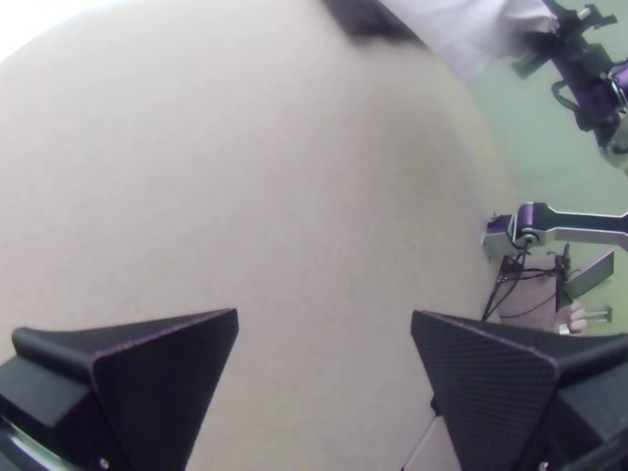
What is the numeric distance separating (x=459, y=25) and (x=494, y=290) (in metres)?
0.51

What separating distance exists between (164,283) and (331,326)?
181mm

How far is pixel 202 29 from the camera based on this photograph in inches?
10.63

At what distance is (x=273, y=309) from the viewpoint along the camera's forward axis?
0.29 metres

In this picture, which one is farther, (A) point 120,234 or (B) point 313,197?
(B) point 313,197

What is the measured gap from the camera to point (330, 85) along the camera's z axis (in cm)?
36.2

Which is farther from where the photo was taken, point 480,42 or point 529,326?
point 529,326

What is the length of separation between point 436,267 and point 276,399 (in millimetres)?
305

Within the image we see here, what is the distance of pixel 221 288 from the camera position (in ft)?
0.85

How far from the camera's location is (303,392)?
0.29 m

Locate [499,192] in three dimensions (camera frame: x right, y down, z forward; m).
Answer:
(0.447, -0.107, 0.625)

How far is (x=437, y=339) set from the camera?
87mm

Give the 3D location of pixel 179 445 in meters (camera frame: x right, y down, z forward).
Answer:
(-0.039, 0.059, 0.064)

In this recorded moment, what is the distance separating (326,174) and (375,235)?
98 millimetres

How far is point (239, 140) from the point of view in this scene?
28.5 cm

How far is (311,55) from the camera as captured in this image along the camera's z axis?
352mm

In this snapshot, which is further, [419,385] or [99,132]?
[419,385]
